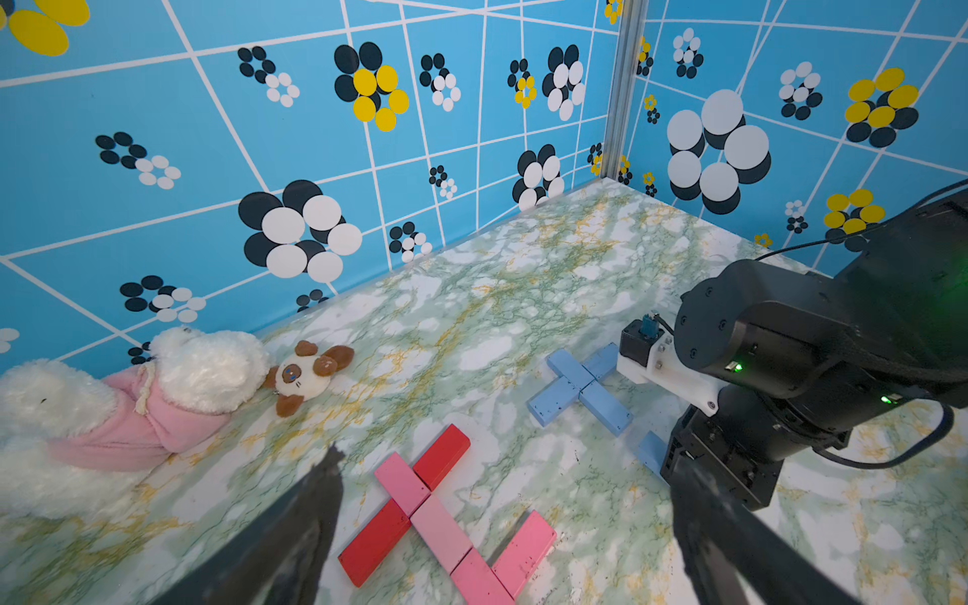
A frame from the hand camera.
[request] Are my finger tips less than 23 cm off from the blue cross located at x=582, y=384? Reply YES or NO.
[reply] NO.
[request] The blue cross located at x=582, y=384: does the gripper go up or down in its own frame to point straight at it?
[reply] Down.
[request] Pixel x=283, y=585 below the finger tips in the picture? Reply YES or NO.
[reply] YES.
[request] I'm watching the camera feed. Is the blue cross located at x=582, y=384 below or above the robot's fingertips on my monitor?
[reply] Above.
